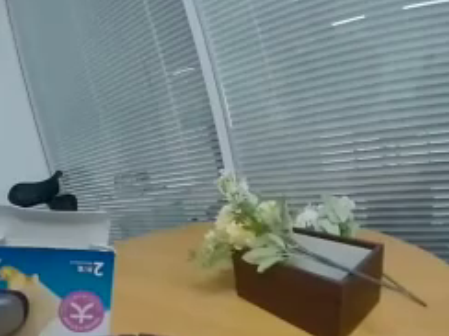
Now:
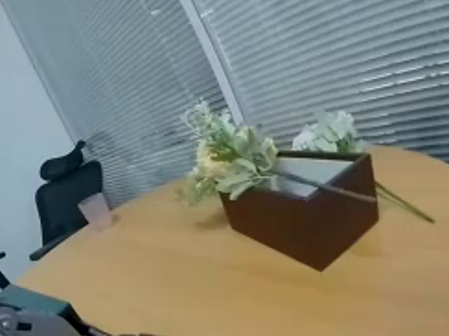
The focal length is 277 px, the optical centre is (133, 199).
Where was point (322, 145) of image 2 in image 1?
[326, 226]
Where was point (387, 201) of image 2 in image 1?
[386, 284]
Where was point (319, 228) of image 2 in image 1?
[343, 309]
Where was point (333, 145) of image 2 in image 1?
[336, 227]
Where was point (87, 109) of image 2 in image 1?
[72, 140]
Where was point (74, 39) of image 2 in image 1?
[76, 67]
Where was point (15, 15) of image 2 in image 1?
[18, 27]
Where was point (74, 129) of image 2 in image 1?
[52, 157]
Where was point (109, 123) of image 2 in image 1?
[91, 159]
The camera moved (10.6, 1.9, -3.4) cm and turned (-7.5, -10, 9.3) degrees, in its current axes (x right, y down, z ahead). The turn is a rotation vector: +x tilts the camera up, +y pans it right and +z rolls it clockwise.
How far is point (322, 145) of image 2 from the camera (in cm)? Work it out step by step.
In image 1: (326, 226)
Lens distortion: too large to triangulate
Depth by eye ≈ 42.6 cm
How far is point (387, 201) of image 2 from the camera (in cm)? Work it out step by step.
In image 1: (386, 284)
Lens distortion: too large to triangulate
Depth by eye ≈ 31.5 cm
